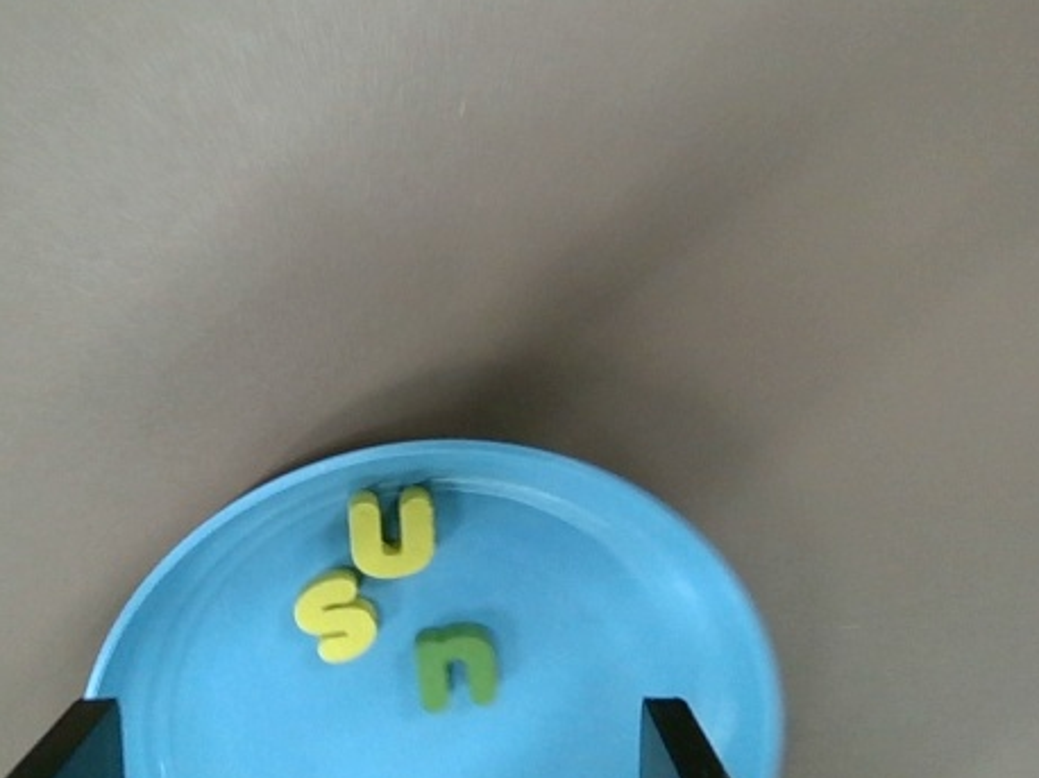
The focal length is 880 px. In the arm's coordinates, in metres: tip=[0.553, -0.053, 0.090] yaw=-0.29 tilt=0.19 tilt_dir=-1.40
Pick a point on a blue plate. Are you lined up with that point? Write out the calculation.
Blue plate: pixel (618, 579)
Spot straight below the gripper: (377, 540)
Error right in the picture ≈ 0.069 m
Error up in the picture ≈ -0.019 m
Picture right, in the arm's axes = (cos(yaw), sin(yaw)) = (cos(-0.29), sin(-0.29)) = (0.958, -0.286)
Picture up, in the arm's axes = (-sin(yaw), cos(yaw)) = (0.286, 0.958)
Move = error right × picture right + error up × picture up = 0.069 × (0.958, -0.286) + (-0.019) × (0.286, 0.958) = (0.061, -0.038) m
Target = tip + move = (0.553, -0.053) + (0.061, -0.038) = (0.614, -0.091) m
Length of the move = √(0.061² + (-0.038)²) = 0.072 m
Lined up (within 0.02 m)? 0.072 ≥ 0.02, so no
